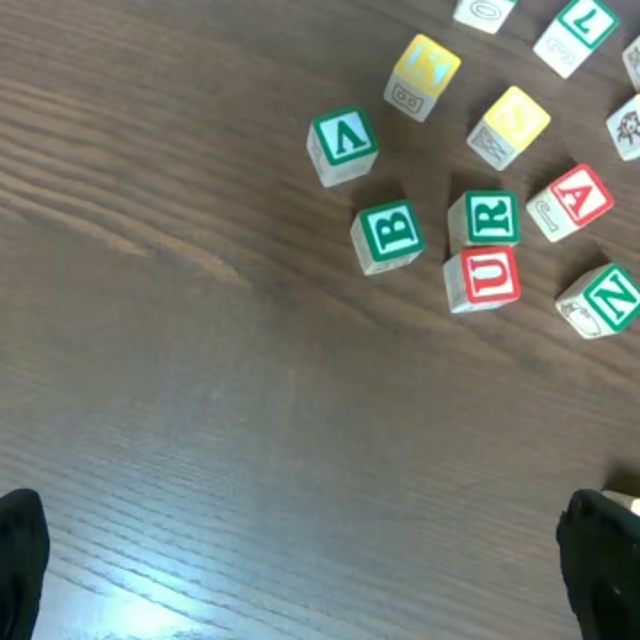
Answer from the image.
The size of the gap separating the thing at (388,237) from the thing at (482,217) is 2.4 centimeters.
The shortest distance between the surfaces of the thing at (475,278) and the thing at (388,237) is 1.8 centimeters.
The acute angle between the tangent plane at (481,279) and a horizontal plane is 3°.
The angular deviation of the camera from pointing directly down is 11°.
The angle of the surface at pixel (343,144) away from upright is 88°.
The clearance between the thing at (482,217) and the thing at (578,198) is 1.9 centimeters.
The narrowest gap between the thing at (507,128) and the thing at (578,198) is 2.5 centimeters.
